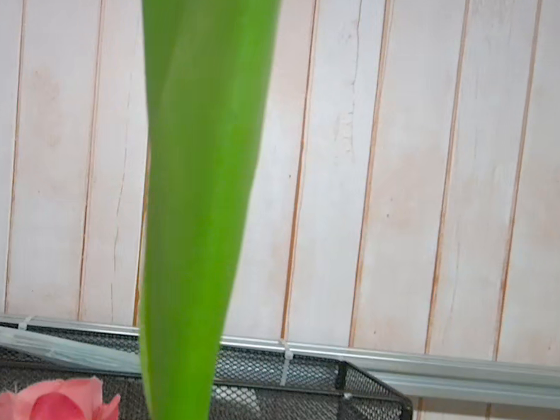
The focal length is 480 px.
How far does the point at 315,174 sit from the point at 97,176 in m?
0.20

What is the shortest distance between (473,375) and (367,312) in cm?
9.7

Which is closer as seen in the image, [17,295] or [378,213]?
[17,295]

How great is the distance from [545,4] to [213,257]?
0.54 meters

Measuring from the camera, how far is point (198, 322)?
75 mm

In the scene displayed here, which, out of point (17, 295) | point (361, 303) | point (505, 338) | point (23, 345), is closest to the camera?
point (23, 345)

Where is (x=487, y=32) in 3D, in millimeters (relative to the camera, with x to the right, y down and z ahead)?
(181, -148, 504)

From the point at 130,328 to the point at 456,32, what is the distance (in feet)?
1.28

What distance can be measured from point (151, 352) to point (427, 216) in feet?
1.43

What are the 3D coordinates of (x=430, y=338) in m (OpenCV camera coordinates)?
(0.137, 0.117, 0.483)

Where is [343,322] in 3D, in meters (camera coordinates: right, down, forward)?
(0.056, 0.101, 0.463)

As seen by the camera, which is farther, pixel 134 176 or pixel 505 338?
pixel 505 338

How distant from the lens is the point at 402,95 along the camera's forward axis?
48.3 cm

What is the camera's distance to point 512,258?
0.50 metres

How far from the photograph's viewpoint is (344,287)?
0.46 m

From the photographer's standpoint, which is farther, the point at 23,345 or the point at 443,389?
the point at 443,389

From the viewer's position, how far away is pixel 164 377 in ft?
0.25

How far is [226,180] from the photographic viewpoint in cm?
7.1

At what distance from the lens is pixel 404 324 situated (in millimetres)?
477

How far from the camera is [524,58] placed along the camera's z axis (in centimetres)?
51.2

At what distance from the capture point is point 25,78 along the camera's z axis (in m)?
0.39

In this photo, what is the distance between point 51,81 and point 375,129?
29.6cm

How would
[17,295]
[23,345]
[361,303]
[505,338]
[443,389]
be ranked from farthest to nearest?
[505,338], [361,303], [443,389], [17,295], [23,345]
